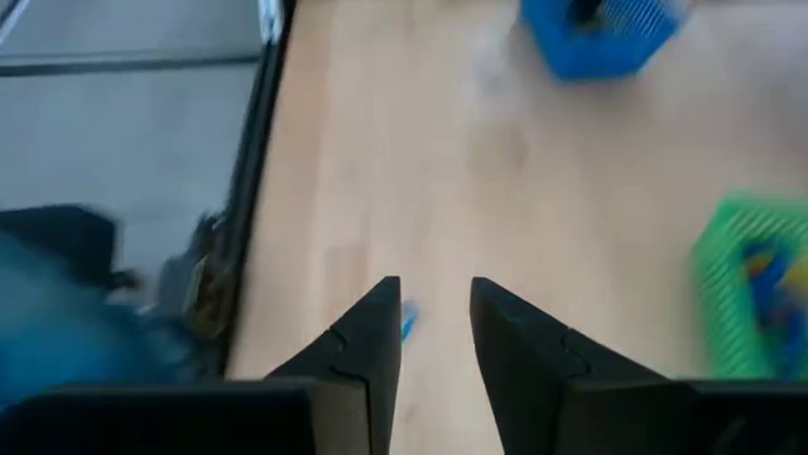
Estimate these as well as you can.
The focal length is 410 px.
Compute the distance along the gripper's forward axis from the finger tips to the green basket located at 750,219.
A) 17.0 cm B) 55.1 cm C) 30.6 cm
A
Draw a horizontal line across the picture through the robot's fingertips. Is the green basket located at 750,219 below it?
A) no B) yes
A
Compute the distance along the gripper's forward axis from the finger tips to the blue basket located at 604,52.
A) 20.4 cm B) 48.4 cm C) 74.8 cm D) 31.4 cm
D
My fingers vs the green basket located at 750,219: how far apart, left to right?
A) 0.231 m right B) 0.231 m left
A
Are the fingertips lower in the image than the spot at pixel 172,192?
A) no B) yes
B
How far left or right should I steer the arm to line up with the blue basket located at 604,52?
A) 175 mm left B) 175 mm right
B
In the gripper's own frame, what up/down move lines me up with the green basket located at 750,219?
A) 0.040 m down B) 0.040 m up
A
